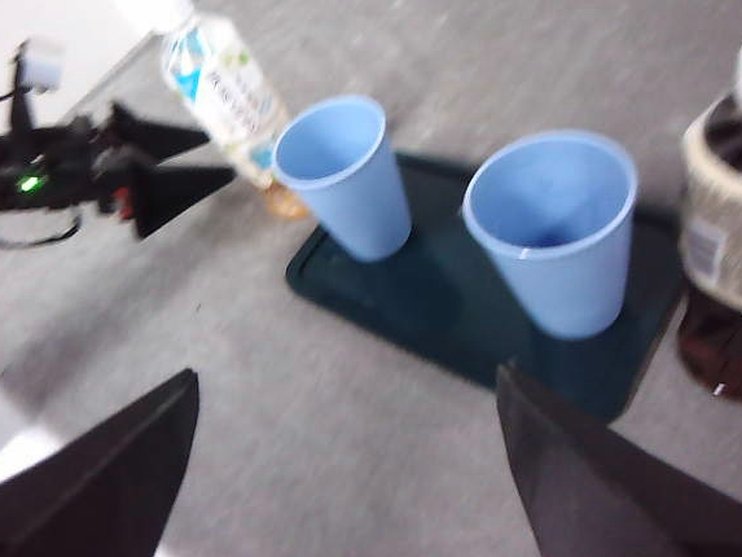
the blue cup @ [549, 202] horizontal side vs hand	Right
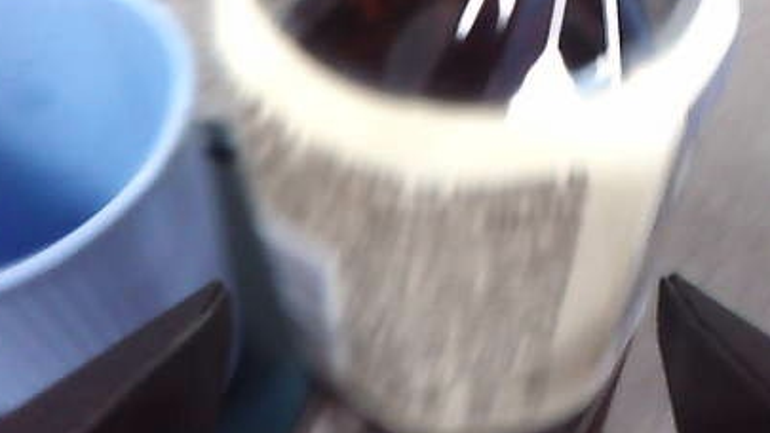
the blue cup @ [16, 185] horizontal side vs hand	Left
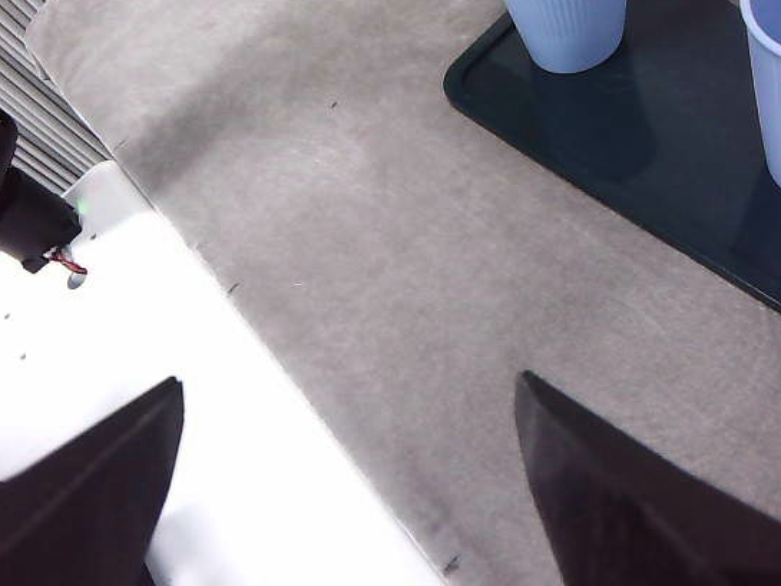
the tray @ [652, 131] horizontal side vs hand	Right
